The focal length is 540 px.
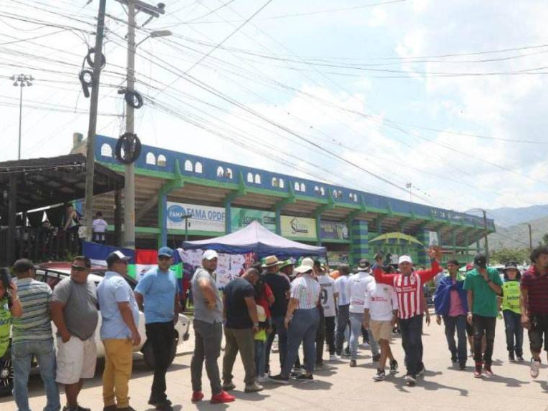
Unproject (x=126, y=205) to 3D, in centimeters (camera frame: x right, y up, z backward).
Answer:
(-403, 1, -1466)

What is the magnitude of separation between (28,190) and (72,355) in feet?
40.0

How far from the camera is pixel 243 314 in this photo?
682 cm

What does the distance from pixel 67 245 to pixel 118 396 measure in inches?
430

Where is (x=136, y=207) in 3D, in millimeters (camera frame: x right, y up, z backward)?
(-6575, -87, -25659)

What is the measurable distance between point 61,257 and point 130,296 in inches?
409

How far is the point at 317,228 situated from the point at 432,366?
26.2m

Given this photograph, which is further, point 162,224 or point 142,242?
point 142,242

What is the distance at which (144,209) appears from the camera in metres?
25.6

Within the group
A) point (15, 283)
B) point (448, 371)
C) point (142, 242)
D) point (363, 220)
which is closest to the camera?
point (15, 283)

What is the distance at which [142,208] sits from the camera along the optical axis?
25.6 meters

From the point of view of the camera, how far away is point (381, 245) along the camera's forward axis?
131 ft

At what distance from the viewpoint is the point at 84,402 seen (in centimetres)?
666

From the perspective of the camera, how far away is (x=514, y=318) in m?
9.13

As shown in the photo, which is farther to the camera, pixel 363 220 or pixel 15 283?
pixel 363 220

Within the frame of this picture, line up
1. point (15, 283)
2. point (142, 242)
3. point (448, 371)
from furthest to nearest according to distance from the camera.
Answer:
point (142, 242) → point (448, 371) → point (15, 283)

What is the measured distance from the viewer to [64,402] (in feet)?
22.4

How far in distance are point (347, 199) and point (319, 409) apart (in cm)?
3087

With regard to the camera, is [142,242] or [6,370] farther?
[142,242]

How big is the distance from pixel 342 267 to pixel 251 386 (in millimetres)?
4115

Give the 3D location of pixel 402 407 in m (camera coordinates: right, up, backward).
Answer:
(1.43, -2.24, -6.03)

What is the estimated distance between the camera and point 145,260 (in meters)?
15.5

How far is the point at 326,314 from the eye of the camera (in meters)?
9.60
